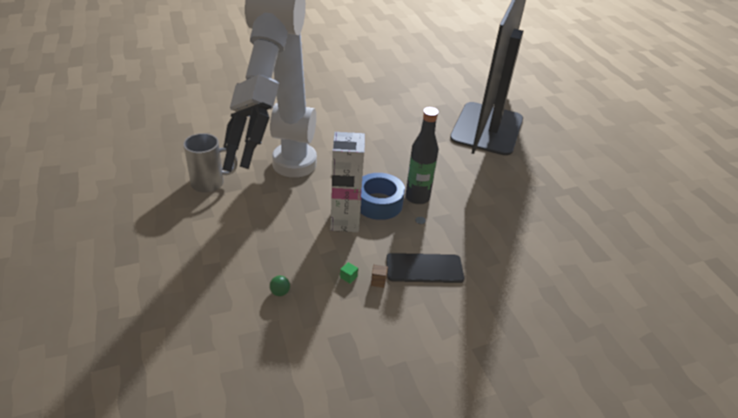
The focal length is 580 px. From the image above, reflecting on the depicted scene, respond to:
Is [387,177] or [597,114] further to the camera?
[597,114]

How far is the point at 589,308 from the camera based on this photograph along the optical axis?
112.7cm

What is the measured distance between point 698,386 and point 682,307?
18.2 cm

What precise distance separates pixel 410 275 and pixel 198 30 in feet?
4.116

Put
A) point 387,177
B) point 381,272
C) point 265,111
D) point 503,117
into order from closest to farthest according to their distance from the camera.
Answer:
point 265,111
point 381,272
point 387,177
point 503,117

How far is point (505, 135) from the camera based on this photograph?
1555mm

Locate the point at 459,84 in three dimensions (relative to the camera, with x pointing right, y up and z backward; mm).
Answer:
(279, 380, -1770)

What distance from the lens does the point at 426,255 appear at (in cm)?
119.7

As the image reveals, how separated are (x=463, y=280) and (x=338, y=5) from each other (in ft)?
4.583

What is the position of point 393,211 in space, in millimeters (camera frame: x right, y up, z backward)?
(55, -5, -1278)

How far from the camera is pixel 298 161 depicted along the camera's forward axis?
1.367 meters

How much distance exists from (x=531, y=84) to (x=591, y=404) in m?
1.109

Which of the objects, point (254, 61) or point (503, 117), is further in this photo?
point (503, 117)

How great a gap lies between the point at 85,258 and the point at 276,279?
1.293 ft

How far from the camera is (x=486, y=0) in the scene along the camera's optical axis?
2.306 m

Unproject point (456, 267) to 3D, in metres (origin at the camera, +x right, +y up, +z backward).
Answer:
(0.178, -0.120, -1.176)

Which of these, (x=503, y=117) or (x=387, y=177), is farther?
(x=503, y=117)

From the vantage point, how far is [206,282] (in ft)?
3.660

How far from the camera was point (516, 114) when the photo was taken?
64.58 inches

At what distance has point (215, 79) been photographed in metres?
1.700

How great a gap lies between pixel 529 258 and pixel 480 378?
1.083 feet

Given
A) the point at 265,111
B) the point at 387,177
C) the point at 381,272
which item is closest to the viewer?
the point at 265,111

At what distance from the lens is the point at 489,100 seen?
1.342 m
